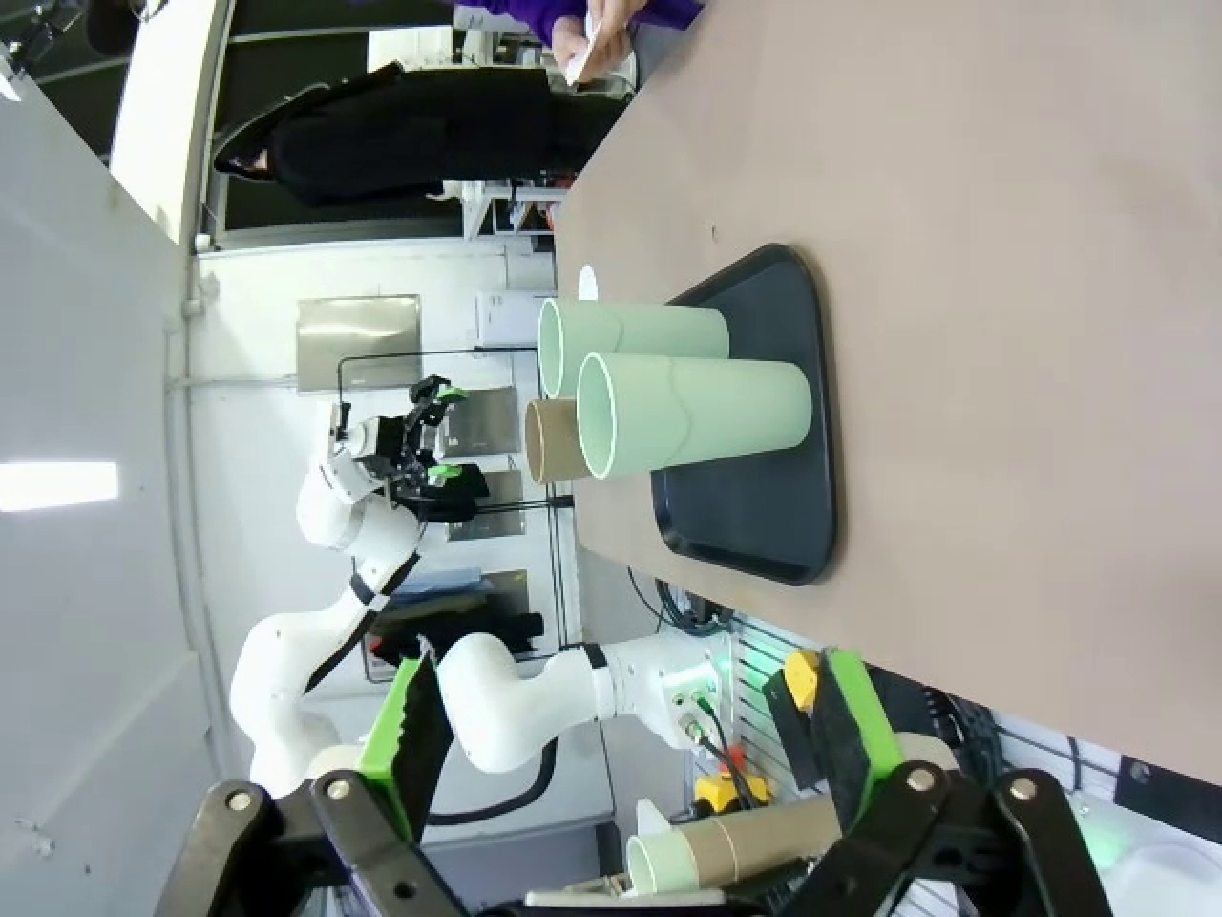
- To make space for a caption beside the bright ceiling light, away from the mint cup seen at (652, 411), should the image be padded on the right or left edge?
(a) left
(b) right
- a
- After the wrist spins the camera half a turn around its viewing axis, where would the mint cup seen at (652, 411) be relative to the bright ceiling light: left or right?
(a) left
(b) right
- a
- If they were exactly equal in size, which would fill less of the frame: the mint cup seen at (652, 411) or the bright ceiling light?
(a) the bright ceiling light
(b) the mint cup
- a
